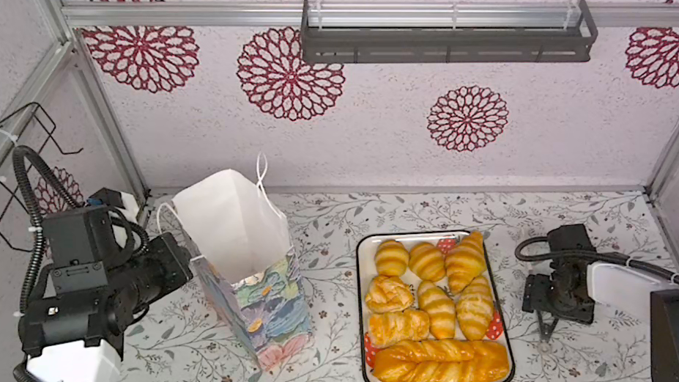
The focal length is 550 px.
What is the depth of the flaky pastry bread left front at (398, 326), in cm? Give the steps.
Edges: (366, 331), (431, 320)
Real size ≈ 11.6 cm
Apparent size = √((431 - 366)² + (331 - 320)²) = 66 px
Distance from the camera = focal length × real size / apparent size = 550 × 11.6 / 66 = 96.7 cm
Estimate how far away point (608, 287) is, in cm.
71.9
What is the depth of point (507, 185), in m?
1.28
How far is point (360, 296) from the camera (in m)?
1.05
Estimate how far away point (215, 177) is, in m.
0.90
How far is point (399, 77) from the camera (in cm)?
107.3
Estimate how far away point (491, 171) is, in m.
1.26
